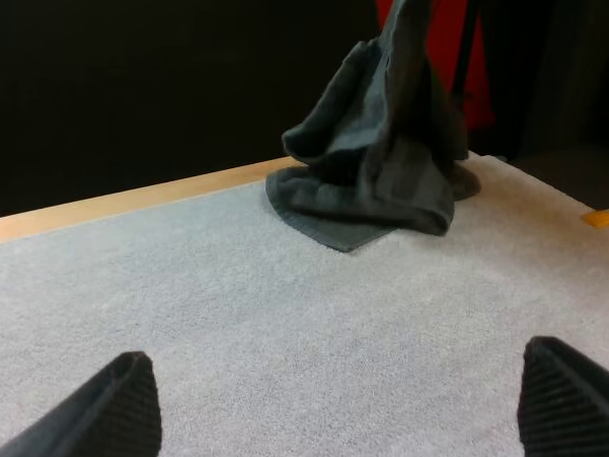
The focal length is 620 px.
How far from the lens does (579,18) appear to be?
1.172m

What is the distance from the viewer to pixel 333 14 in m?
0.970

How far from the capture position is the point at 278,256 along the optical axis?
26.00 inches

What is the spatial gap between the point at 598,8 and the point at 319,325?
3.064 feet

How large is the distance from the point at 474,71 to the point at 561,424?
1.306m

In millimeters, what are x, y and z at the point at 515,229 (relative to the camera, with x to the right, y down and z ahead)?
(247, 1, 722)

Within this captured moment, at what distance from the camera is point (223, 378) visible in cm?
50.7

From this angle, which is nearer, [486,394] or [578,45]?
[486,394]

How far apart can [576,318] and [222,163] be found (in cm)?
62.0

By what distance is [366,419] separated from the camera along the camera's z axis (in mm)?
474

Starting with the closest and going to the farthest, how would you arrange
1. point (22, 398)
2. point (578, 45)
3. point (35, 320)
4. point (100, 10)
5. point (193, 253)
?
point (22, 398)
point (35, 320)
point (193, 253)
point (100, 10)
point (578, 45)

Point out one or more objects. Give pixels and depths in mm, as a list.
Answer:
- towel (383, 154): 701 mm

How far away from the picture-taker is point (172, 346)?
54.0 cm

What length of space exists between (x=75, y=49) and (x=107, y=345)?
0.484 metres

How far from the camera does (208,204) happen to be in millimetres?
752

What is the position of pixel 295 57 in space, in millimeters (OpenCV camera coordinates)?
(-14, -269, 977)

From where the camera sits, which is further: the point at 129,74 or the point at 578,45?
the point at 578,45

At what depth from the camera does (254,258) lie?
0.656 meters
